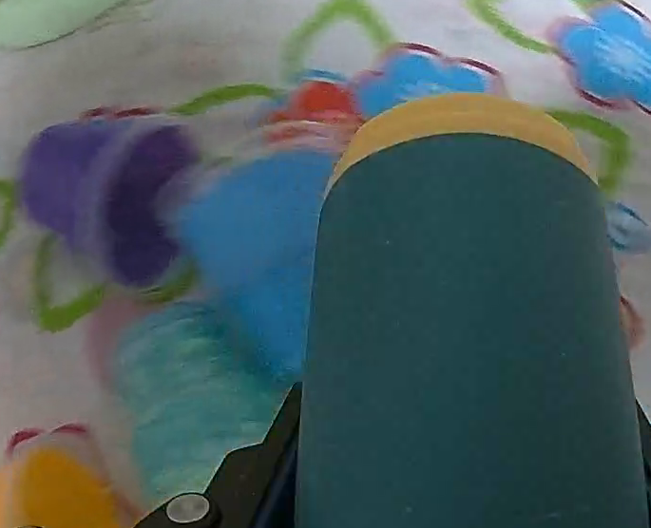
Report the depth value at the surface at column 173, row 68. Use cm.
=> 31.6 cm.
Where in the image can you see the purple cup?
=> column 111, row 192
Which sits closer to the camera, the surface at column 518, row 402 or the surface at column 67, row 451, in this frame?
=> The surface at column 518, row 402.
